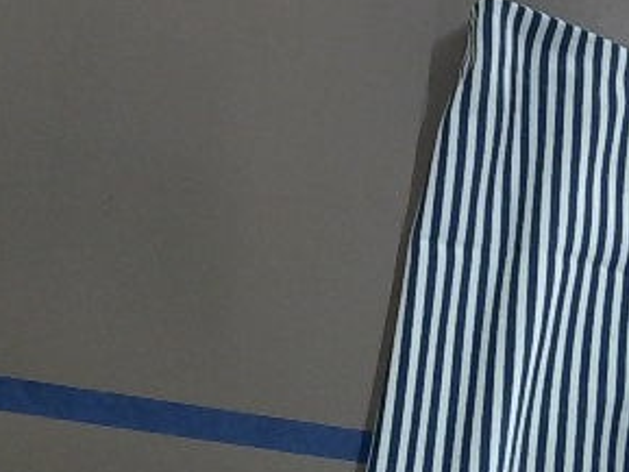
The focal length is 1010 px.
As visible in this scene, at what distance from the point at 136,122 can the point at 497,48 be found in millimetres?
128

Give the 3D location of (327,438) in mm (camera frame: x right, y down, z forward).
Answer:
(4, 63, 320)

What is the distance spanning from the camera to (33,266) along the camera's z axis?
32.5cm

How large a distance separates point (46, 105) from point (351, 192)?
0.335ft

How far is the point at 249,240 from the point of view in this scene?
1.095 ft

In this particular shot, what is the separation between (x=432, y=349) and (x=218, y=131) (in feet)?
0.332

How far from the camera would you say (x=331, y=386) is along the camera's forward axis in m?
0.324

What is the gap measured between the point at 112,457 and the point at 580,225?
16.9cm

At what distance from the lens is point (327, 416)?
0.322 meters

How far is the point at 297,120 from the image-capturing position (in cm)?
34.7

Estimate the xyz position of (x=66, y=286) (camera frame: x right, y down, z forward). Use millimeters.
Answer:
(-76, 15, 324)

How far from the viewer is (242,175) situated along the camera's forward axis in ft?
1.114

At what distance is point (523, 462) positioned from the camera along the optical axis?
32.1 centimetres

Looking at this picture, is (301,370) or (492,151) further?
(492,151)

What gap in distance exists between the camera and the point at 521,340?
33.1 centimetres

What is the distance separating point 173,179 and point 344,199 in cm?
5.6

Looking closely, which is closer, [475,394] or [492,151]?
[475,394]

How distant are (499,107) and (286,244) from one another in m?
0.090

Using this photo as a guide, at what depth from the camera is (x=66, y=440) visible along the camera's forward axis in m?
0.312

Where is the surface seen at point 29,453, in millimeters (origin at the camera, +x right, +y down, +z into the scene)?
(-83, 64, 310)
